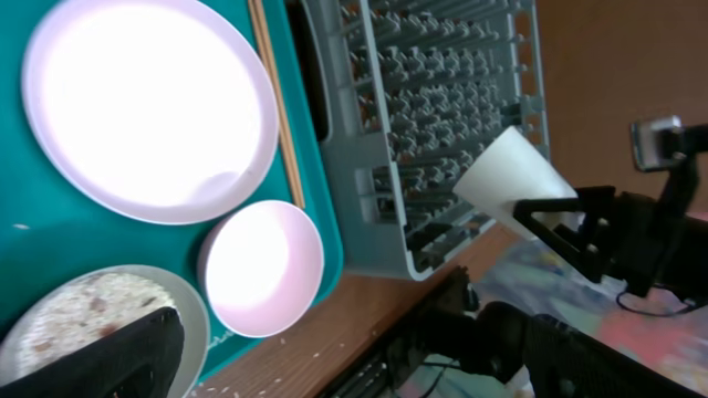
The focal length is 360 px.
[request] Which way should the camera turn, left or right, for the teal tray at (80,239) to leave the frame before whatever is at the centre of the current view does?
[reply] right
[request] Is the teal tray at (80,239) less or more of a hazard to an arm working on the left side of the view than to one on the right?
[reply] more
